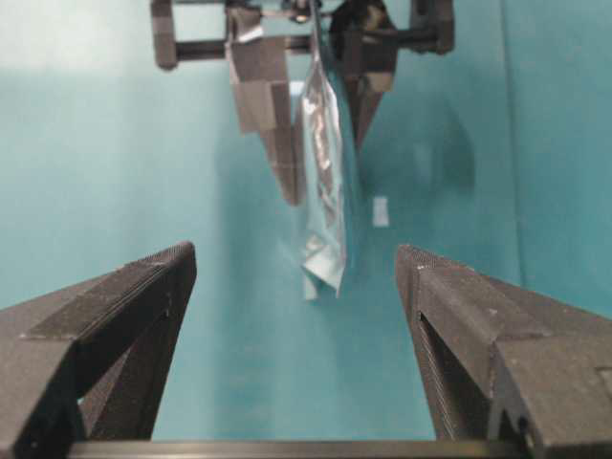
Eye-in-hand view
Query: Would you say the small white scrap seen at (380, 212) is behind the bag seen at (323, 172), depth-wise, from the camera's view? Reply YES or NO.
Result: YES.
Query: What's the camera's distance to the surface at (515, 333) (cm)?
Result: 9.2 cm or so.
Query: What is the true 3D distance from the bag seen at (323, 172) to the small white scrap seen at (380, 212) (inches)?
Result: 6.9 in
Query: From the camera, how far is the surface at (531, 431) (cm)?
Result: The depth is 7.9 cm.
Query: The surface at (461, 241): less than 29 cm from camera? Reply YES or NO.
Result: NO.
